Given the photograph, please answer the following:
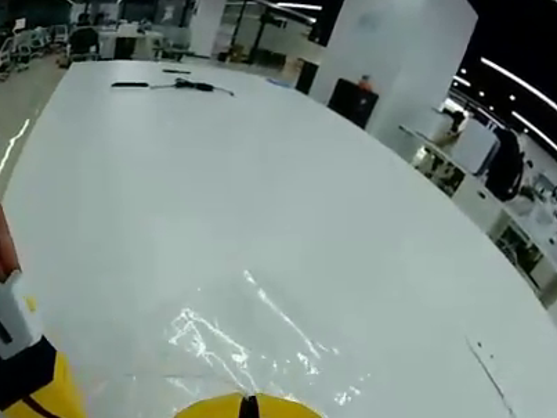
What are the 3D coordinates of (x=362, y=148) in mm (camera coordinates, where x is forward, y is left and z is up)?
(955, -287, 209)

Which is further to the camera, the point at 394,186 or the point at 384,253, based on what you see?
the point at 394,186

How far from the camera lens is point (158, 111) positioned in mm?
643

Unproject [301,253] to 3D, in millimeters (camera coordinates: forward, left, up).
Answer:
(375, -31, -58)

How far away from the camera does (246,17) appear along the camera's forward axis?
15.376 ft

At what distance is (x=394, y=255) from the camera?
1.517 feet

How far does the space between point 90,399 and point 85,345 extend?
0.157ft

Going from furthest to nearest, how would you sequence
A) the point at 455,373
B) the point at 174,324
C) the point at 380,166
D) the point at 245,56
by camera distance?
the point at 245,56
the point at 380,166
the point at 455,373
the point at 174,324

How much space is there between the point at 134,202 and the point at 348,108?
216.1 centimetres

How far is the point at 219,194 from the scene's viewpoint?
0.421 m

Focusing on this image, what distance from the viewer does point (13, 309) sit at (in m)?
0.077

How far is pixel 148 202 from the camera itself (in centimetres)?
35.2

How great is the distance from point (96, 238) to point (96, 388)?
0.168 m

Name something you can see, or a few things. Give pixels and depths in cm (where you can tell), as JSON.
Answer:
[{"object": "white table", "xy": [217, 175], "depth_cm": 46.8}, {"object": "clear plastic zip bag", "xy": [253, 343]}]

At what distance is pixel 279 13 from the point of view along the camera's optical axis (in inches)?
184.20

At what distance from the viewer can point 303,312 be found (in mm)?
295

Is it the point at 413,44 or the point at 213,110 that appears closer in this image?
the point at 213,110

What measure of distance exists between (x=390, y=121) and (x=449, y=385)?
2.280 m
